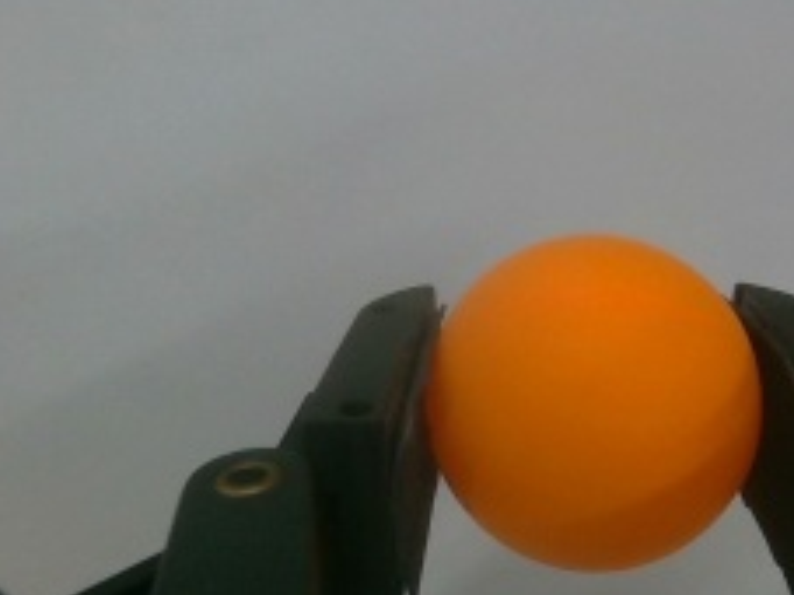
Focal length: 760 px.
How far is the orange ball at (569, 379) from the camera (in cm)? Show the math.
Actual size ≈ 3.3 cm
Edge pixels: (474, 284), (709, 519)
Size in the image = sqrt((709 - 474)^2 + (519 - 284)^2) = 332 px
Distance = focal length * actual size / size in the image = 760 * 3.3 / 332 = 7.6 cm
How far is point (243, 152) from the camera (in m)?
0.212
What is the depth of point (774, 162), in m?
0.245
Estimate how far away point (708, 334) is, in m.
0.074
